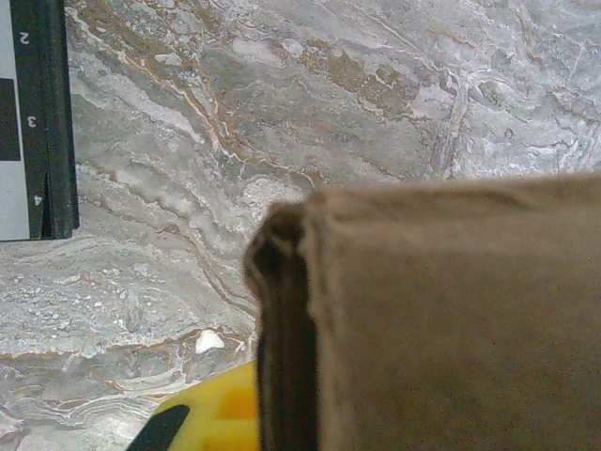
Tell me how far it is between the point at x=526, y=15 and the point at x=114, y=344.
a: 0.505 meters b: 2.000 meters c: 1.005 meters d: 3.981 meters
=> a: 0.505 meters
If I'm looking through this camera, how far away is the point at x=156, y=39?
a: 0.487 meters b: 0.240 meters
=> b: 0.240 meters
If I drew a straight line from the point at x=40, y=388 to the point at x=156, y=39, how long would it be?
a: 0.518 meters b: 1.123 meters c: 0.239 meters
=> c: 0.239 meters
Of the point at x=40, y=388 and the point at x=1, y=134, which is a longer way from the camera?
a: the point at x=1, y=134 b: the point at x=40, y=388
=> b: the point at x=40, y=388
